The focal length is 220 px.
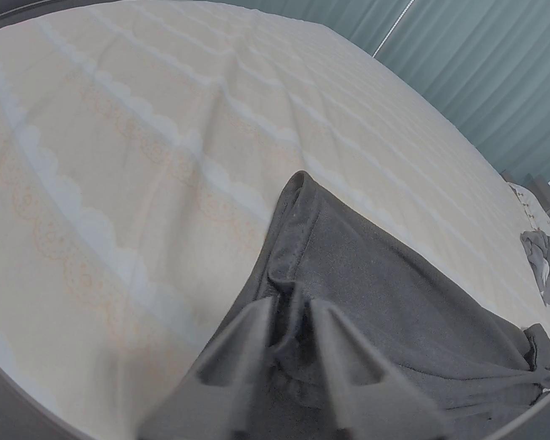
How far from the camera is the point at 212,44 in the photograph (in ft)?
0.770

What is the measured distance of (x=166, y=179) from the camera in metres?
0.119

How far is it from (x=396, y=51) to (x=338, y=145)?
1429mm

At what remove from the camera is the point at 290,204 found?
14.0 cm

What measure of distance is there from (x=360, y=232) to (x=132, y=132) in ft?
0.565

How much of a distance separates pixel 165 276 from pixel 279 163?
11.1cm

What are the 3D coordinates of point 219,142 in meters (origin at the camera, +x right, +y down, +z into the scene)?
(-0.041, -0.056, 0.149)

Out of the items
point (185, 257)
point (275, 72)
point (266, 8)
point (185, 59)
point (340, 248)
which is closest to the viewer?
point (185, 257)

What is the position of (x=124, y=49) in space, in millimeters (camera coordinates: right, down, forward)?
(-163, -171, 160)

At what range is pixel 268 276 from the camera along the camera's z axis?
112 millimetres

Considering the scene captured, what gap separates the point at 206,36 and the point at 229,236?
31.0 cm

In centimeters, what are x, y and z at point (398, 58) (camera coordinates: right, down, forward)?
(78.0, -101.0, 102.0)

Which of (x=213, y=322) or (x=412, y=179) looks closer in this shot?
(x=213, y=322)

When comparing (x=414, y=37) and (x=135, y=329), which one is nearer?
(x=135, y=329)

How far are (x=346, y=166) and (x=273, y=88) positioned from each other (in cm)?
12.3

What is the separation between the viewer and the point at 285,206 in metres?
0.140

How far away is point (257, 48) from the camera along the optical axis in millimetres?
280

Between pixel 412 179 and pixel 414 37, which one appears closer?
pixel 412 179

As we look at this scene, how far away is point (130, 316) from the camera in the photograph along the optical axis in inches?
3.23

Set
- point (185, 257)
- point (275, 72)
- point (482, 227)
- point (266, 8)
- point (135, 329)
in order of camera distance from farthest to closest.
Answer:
point (266, 8) > point (482, 227) > point (275, 72) > point (185, 257) > point (135, 329)

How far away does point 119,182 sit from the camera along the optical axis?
10.6 centimetres

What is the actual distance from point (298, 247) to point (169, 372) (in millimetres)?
90

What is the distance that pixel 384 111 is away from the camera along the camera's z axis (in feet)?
1.169
